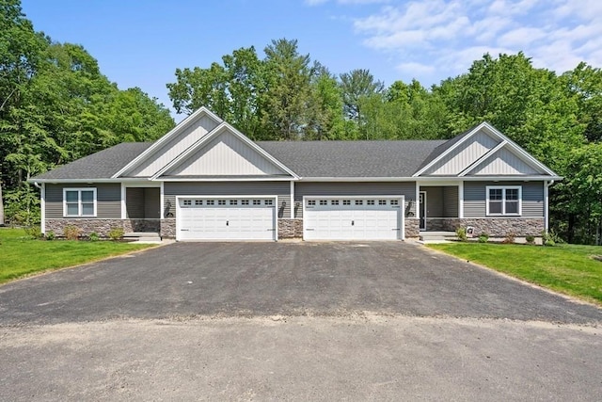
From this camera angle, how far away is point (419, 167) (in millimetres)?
18984

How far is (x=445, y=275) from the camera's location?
9359mm

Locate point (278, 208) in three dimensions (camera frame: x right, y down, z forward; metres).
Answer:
(-1.07, 0.36, 17.91)

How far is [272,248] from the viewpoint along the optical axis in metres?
15.1

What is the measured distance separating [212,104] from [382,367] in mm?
39452

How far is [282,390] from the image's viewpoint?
3574 millimetres

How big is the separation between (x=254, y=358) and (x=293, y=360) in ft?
1.49

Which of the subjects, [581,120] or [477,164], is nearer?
[477,164]

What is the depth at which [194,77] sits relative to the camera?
39750 mm

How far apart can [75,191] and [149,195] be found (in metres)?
3.49

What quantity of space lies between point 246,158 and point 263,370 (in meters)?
14.7

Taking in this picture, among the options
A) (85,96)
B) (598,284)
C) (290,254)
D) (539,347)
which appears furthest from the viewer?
(85,96)

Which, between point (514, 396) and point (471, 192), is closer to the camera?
point (514, 396)

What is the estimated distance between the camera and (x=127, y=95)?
1496 inches

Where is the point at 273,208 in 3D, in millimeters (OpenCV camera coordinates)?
(-1343, 364, 17984)

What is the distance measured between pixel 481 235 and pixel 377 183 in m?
5.41

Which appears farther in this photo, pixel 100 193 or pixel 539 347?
pixel 100 193

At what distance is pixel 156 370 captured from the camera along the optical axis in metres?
4.01

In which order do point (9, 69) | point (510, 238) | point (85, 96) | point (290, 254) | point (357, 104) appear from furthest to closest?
1. point (357, 104)
2. point (85, 96)
3. point (9, 69)
4. point (510, 238)
5. point (290, 254)

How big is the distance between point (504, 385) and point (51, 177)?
21.3 m

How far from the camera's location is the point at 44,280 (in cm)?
886

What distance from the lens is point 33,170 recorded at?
29.0 meters

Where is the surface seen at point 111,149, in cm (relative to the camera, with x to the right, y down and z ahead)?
(-1165, -318, 2283)
